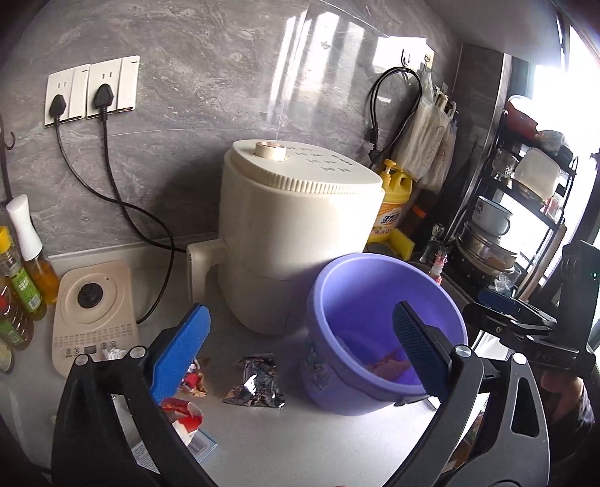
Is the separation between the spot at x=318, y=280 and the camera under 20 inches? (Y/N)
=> Y.
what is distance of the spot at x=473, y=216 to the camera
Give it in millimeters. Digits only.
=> 580
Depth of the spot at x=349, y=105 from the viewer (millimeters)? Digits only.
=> 428
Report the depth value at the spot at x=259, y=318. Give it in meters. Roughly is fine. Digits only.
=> 0.31
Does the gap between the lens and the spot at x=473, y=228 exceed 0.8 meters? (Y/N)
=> N.
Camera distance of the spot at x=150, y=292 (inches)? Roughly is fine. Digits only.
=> 14
